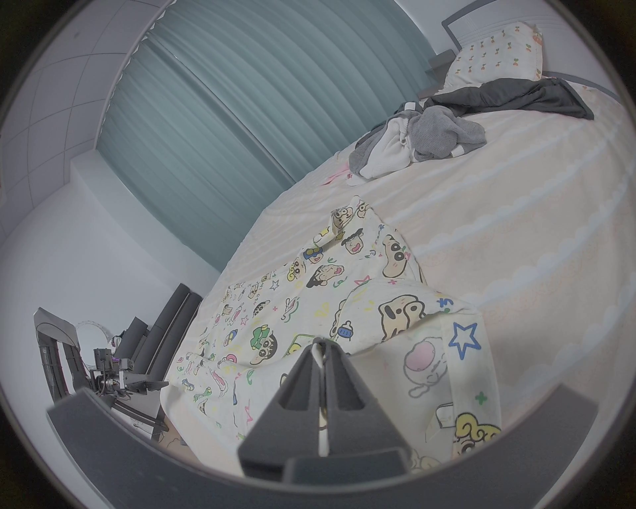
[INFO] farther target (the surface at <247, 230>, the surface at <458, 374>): The surface at <247, 230>.
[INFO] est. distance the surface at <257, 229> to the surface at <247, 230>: 964 mm.
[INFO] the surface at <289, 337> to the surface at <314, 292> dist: 71 mm.
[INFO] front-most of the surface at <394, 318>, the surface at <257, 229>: The surface at <394, 318>.
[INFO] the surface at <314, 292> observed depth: 240 mm.
